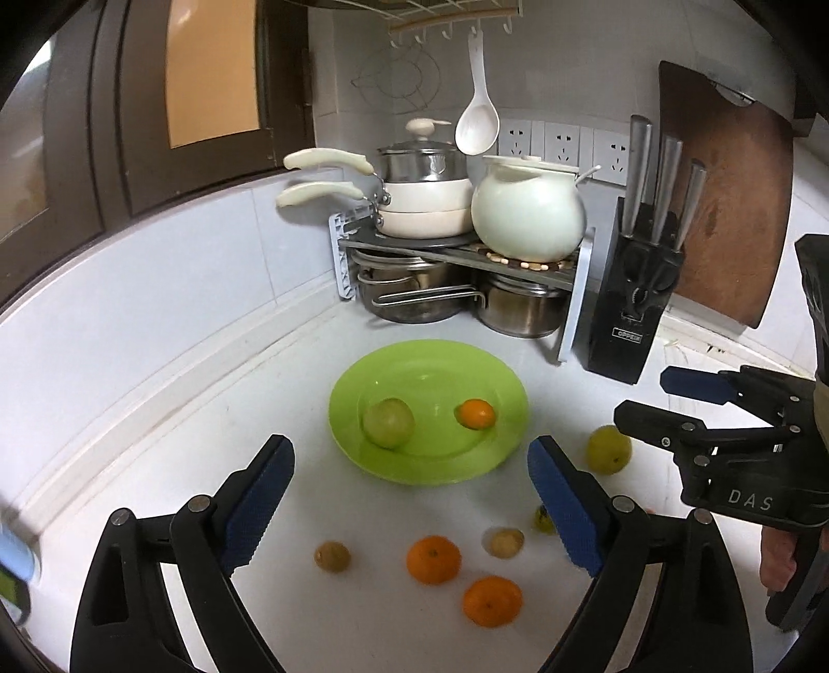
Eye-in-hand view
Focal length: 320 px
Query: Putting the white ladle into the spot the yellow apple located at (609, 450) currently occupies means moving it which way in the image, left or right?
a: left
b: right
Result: b
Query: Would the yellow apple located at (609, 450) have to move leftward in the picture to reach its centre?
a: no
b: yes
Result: b
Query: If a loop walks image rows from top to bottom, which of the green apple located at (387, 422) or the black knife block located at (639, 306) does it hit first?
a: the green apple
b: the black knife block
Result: b
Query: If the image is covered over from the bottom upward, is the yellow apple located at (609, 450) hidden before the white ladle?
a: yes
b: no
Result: a
